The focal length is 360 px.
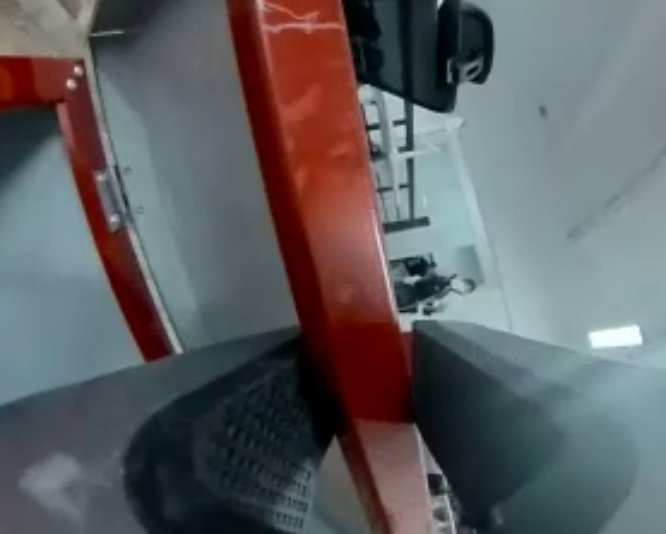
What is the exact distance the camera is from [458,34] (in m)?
0.850

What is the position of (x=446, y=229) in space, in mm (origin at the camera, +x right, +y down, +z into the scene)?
(1682, -510, 5312)

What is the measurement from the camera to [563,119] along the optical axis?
3.908 metres

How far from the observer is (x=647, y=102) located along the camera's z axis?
2.470 meters

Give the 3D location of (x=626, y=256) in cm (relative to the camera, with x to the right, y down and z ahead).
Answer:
(329.4, 8.5, 349.1)

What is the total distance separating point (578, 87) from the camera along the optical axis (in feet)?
11.181

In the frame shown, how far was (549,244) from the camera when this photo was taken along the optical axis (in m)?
5.154

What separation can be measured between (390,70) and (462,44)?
0.271 meters

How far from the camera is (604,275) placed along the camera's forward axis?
3.973 metres

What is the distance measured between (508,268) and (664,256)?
2.487 meters

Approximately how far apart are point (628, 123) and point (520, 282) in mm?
2928

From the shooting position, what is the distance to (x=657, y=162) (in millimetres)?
2574

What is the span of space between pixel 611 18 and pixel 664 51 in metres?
0.758

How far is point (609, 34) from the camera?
2.562m

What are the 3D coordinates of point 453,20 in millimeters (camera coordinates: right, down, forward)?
(334, -669, 812)

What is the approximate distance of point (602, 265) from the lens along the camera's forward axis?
398.5cm

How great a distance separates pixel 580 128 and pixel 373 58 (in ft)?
12.947
